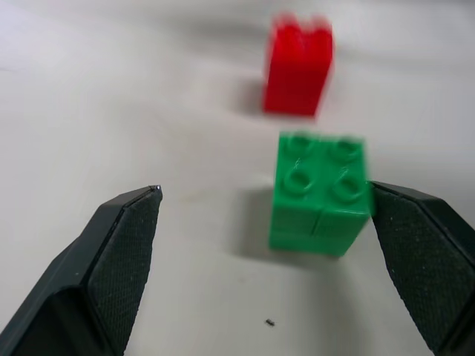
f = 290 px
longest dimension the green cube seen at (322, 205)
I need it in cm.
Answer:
5 centimetres
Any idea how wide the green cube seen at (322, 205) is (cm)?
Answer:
3 centimetres
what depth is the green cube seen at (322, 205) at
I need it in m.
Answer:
0.10 metres
